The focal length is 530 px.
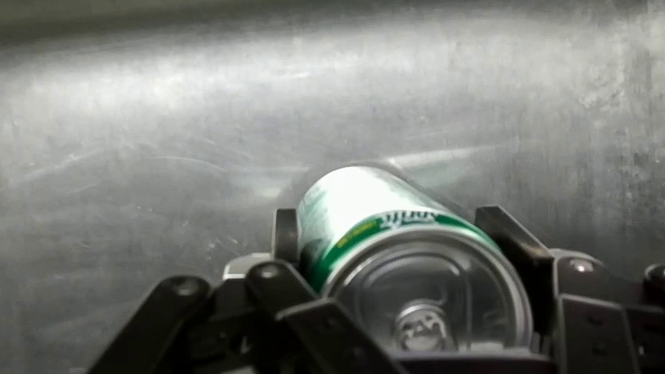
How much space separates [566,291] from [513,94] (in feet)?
0.388

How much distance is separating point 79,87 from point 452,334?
177 millimetres

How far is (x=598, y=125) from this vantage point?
0.219 metres

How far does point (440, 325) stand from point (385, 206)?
3.4 centimetres

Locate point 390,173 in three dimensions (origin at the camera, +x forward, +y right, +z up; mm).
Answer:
(221, 24, 6)

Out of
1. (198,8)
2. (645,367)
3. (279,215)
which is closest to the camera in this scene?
(645,367)

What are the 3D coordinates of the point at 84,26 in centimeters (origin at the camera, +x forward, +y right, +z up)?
(21.2, -10.3, 6.7)

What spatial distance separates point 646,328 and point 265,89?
154 mm

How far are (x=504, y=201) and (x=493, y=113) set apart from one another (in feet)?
0.120

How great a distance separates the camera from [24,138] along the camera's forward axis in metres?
0.217

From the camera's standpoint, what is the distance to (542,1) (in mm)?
214

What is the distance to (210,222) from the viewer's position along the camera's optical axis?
222 mm

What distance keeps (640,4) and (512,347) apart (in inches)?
6.05

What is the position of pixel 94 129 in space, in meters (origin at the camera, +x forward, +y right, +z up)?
(0.217, -0.102, 0.025)

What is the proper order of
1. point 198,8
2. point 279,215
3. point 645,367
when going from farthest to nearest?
point 198,8 > point 279,215 > point 645,367

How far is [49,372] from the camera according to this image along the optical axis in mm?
228

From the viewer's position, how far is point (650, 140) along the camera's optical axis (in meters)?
0.218

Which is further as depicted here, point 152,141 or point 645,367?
point 152,141

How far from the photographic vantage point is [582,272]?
5.02 inches

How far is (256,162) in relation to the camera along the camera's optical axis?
0.721ft

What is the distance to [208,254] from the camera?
0.733ft

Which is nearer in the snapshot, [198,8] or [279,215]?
[279,215]
